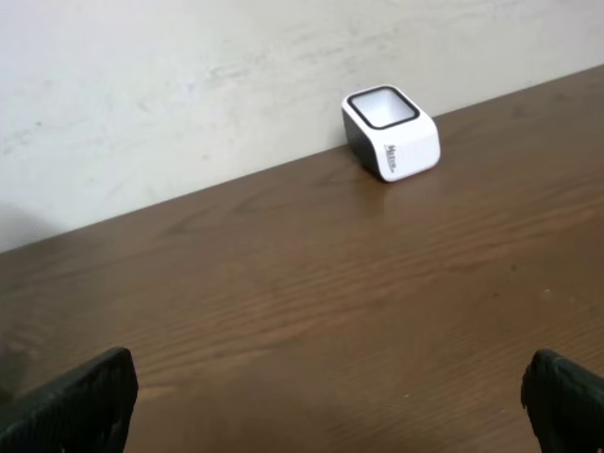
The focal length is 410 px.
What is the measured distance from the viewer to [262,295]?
37.2 centimetres

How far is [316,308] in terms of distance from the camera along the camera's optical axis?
1.126 ft

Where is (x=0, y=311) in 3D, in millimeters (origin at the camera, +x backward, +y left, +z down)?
(-434, 309, 87)

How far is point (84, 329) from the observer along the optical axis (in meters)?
0.38

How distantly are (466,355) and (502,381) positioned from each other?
29 millimetres

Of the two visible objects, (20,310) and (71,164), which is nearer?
(20,310)

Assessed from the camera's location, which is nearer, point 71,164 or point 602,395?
point 602,395

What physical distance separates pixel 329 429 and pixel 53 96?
0.48m

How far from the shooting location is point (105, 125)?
1.713 ft

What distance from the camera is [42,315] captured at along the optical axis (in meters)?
0.41

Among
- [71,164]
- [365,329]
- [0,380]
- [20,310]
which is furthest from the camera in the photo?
[71,164]

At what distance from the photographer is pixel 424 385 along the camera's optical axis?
26.3 cm

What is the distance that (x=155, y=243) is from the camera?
488 millimetres

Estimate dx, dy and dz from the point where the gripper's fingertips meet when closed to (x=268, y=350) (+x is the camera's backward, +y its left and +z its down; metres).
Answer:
(-0.221, 0.030, 0.061)

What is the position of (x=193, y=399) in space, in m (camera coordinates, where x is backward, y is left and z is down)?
(-0.292, 0.076, 0.122)

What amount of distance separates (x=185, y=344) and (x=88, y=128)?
329mm

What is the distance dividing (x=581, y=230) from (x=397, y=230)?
16.7 cm

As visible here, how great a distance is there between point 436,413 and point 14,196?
0.55 meters

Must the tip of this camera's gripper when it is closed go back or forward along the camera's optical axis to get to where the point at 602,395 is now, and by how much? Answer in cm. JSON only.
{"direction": "back", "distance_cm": 2.8}

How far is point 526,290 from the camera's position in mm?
310

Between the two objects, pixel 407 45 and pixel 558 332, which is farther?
pixel 407 45

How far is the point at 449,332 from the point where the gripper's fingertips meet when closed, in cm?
22.8

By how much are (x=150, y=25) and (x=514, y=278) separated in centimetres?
47.8

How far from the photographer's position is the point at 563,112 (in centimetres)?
56.9

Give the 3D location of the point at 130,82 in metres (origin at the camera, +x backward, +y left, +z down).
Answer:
(-0.508, 0.208, -0.176)

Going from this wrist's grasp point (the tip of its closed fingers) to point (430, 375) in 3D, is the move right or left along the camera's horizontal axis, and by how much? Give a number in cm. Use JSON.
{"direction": "right", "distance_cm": 8.2}

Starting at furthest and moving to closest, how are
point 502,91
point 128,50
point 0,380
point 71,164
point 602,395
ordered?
point 502,91, point 71,164, point 128,50, point 0,380, point 602,395
